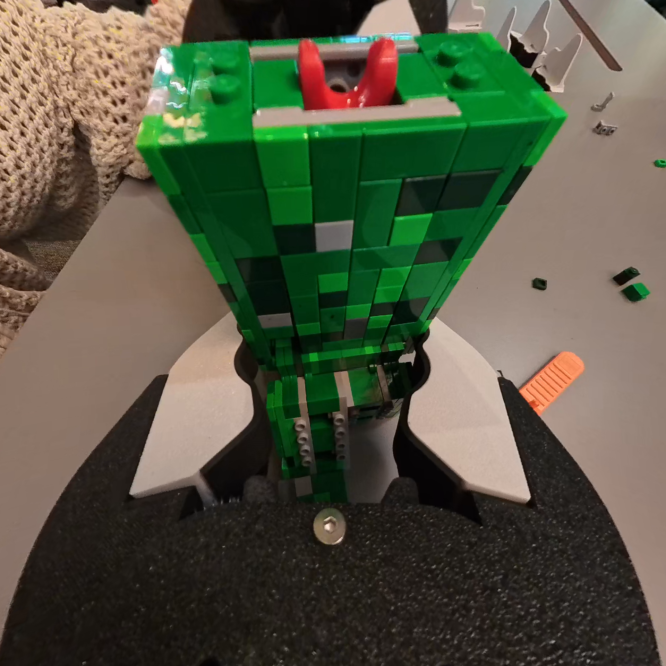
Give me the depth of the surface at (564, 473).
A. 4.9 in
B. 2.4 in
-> B.
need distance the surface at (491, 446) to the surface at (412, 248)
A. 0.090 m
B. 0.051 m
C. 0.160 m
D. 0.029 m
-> B.
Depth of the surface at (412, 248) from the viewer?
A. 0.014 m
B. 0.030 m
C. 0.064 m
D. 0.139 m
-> C.
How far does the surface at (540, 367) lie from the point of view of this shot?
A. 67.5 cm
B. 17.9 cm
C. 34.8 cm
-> B.
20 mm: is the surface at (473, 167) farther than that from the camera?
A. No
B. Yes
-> B.
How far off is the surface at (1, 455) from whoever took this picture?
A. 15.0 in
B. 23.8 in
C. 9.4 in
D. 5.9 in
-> D.
